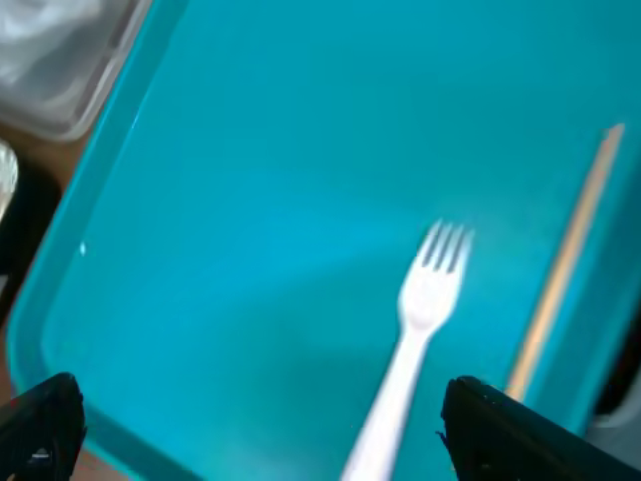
Using column numbers that increase to the right, is the column of the wooden chopstick located at (568, 254) the smaller number compared with the white fork located at (414, 348)?
=> No.
On which side of the wooden chopstick located at (568, 254), left or right as the camera sees it, should a brace go so it doesn't tip when the gripper pushes it sideways?
=> Right.
Reading the photo row by row from the bottom, which of the white fork located at (414, 348) or the wooden chopstick located at (568, 254) would you reach first?
=> The white fork.
